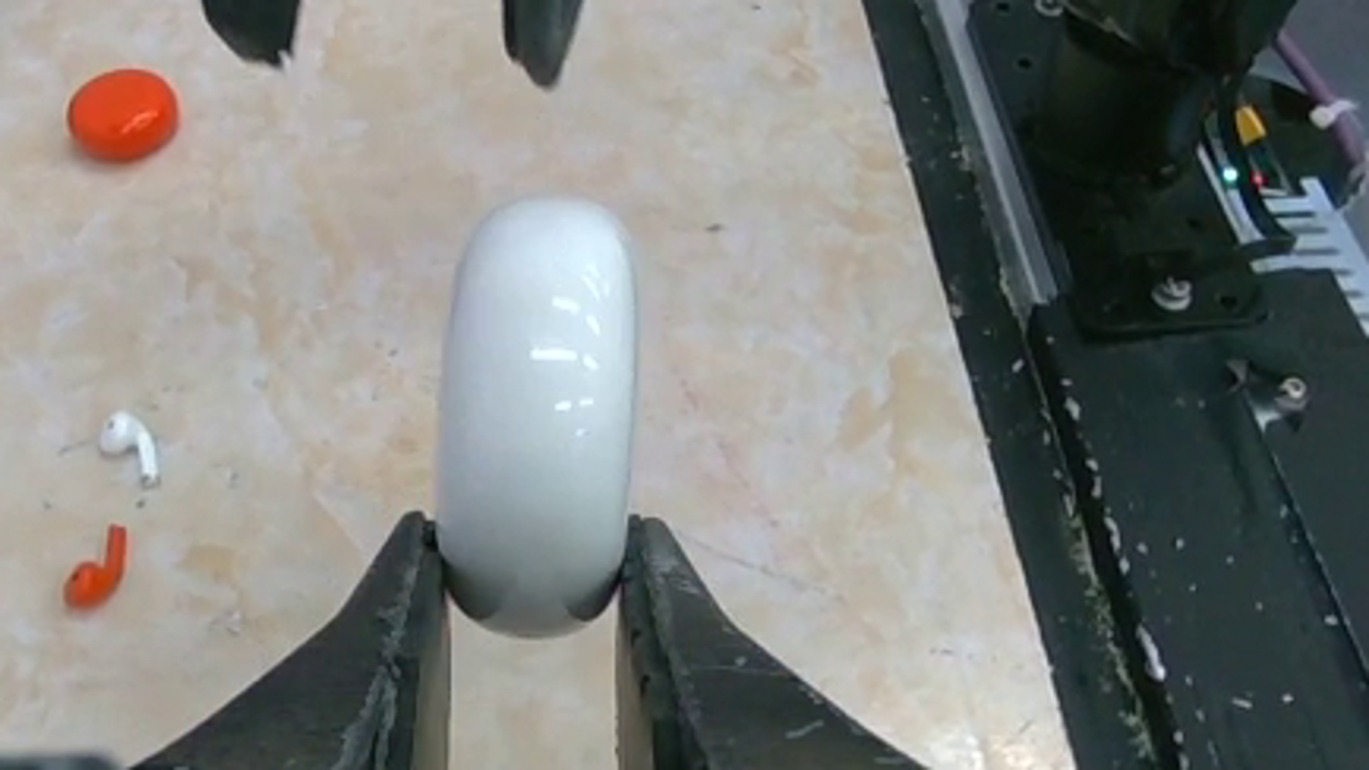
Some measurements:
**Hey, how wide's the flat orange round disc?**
5 cm

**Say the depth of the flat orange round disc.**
55 cm

